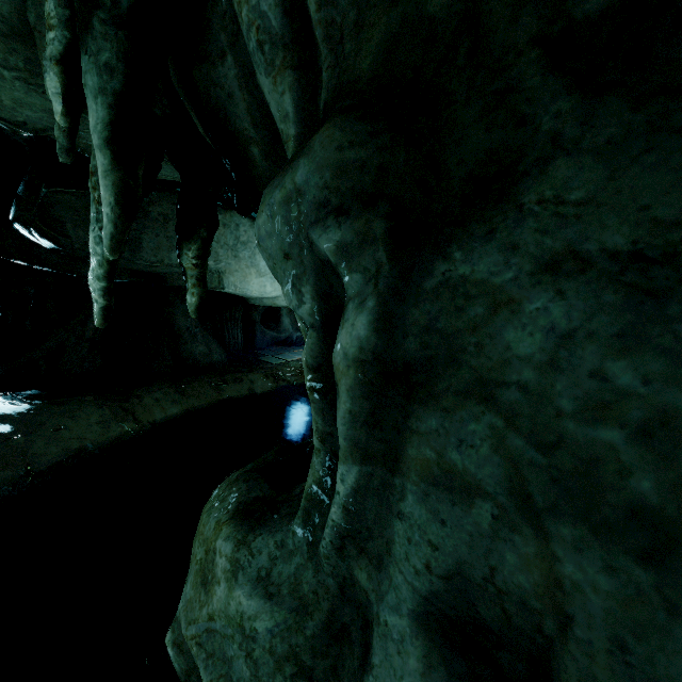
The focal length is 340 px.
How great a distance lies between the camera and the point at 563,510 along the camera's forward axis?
26.1 inches

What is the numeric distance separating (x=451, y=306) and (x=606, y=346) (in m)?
0.34

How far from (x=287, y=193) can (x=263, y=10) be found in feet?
2.61

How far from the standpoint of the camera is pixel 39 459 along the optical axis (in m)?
5.12

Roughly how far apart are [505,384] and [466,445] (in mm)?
180

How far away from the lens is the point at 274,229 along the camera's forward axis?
1.24m

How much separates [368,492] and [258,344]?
12.7m

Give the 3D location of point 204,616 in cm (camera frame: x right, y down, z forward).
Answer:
(-60, 121, 150)

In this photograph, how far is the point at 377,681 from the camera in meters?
1.03

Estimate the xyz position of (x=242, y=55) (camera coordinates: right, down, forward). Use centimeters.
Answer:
(-46, -132, 157)

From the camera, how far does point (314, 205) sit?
108 cm

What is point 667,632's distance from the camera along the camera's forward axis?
1.73 ft

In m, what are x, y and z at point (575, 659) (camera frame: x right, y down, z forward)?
(0.45, 0.60, 0.65)

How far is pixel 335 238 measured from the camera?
1.02 meters

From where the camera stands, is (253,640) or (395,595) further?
(253,640)

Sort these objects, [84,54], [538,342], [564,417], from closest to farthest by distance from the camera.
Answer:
[564,417], [538,342], [84,54]

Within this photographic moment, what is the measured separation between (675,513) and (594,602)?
0.22m

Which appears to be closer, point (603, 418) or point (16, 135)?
point (603, 418)

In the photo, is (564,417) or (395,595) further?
(395,595)

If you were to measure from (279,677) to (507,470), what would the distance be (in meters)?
1.24

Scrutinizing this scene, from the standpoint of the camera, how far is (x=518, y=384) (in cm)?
76

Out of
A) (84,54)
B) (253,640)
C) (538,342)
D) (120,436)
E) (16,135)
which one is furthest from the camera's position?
(120,436)

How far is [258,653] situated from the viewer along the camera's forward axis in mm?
1316
